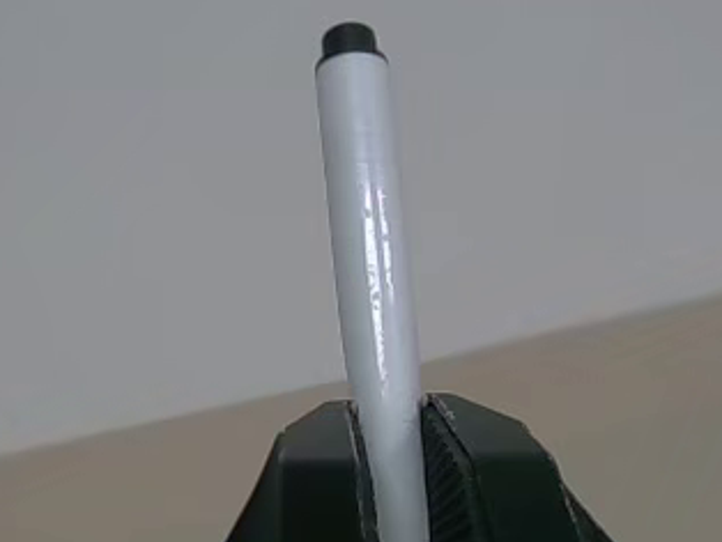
[request] Estimate the distance from the camera to the spot at (467, 435).
(a) 0.081 m
(b) 0.045 m
[reply] a
[request] Are the camera and the spot at (401, 370) separated by more than 0.05 m?
(a) No
(b) Yes
[reply] b
[request] what depth is the spot at (339, 428) at
(a) 0.169 m
(b) 0.045 m
(c) 0.023 m
(d) 0.087 m
[reply] d
